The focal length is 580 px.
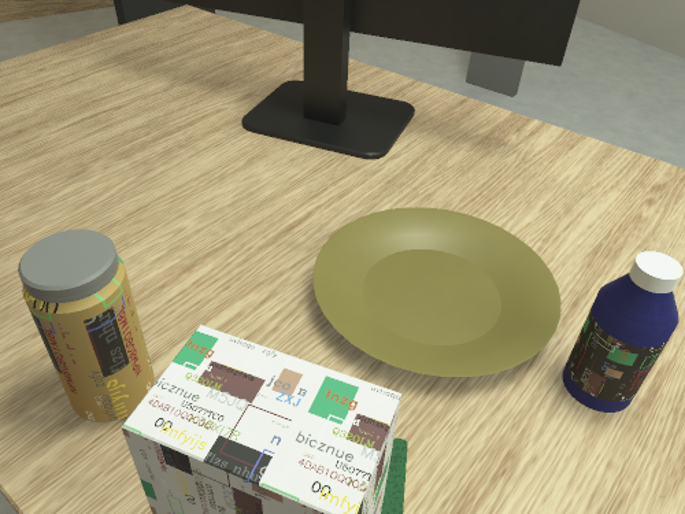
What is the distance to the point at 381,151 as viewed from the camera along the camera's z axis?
76.4cm

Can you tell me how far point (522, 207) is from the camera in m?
0.696

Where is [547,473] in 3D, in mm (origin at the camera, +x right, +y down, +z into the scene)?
(151, 160, 439)

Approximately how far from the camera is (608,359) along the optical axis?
0.448m

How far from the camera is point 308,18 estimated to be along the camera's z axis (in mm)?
733

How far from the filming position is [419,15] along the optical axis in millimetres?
706

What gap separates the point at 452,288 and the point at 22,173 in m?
0.548

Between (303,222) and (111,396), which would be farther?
(303,222)

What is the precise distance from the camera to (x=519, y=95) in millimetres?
2443

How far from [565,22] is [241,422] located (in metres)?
0.608

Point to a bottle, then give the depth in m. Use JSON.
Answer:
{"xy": [624, 333], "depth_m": 0.428}

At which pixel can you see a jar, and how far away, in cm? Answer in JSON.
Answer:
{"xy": [88, 322], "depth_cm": 37.7}

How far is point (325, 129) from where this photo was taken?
804 mm

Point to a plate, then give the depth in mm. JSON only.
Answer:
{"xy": [436, 292], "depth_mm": 574}

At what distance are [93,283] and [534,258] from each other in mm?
419

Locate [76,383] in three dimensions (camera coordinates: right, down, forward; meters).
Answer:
(-0.194, 0.092, 0.414)

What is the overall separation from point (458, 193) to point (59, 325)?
487mm

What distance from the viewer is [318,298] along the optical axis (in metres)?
0.535
